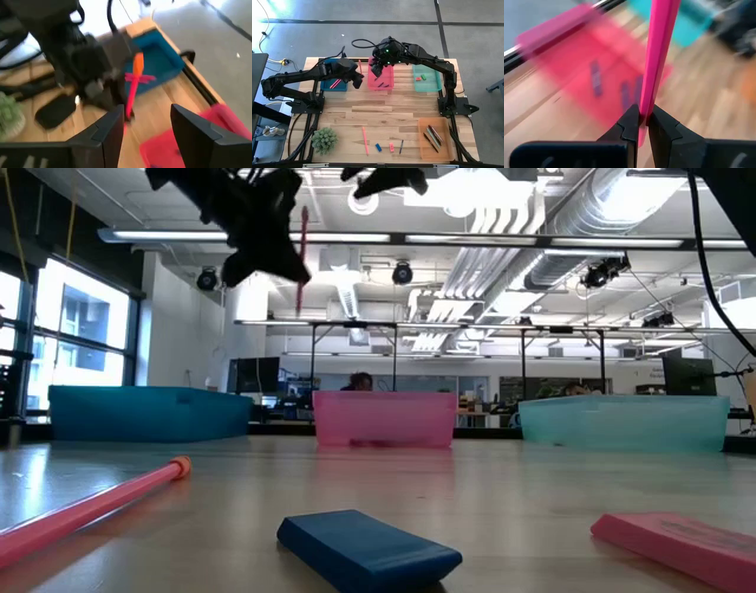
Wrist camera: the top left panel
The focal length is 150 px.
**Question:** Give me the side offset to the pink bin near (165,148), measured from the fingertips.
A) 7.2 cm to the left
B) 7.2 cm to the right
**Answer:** B

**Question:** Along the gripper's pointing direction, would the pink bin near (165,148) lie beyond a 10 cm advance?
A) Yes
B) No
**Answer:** A

